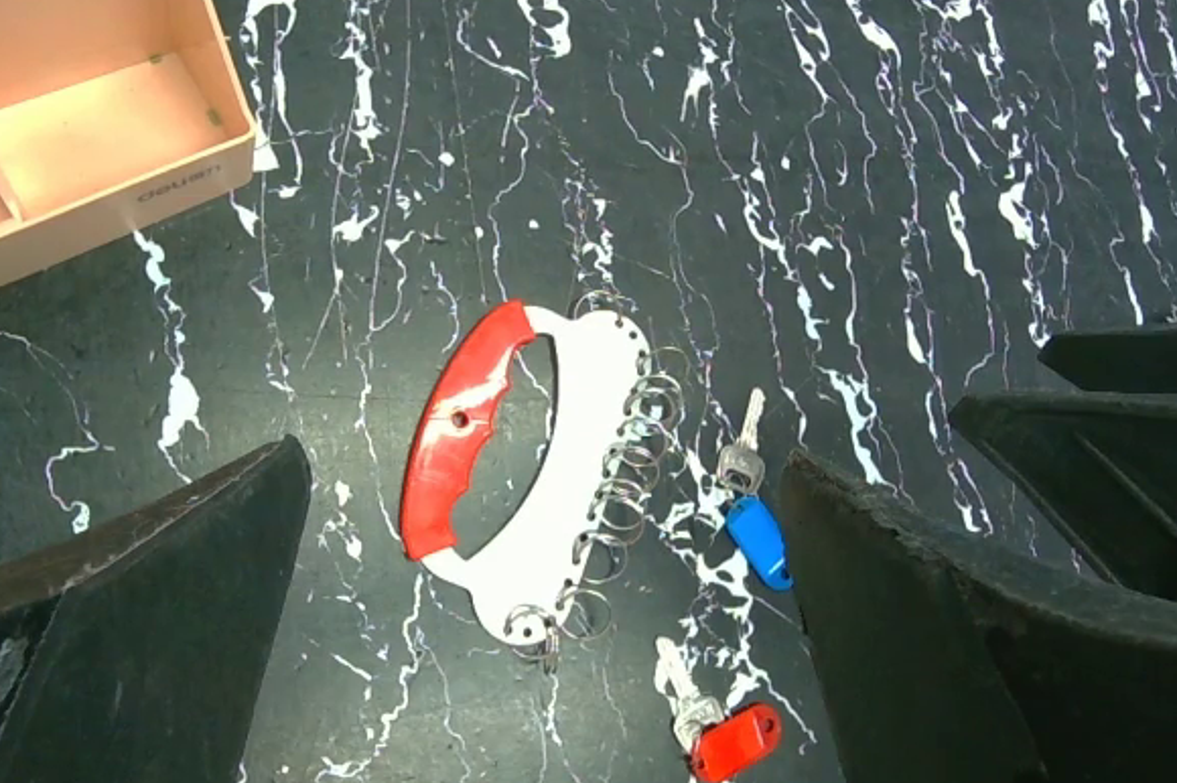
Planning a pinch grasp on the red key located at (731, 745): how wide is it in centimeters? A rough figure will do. 2 centimeters
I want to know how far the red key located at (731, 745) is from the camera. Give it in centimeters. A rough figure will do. 35 centimeters
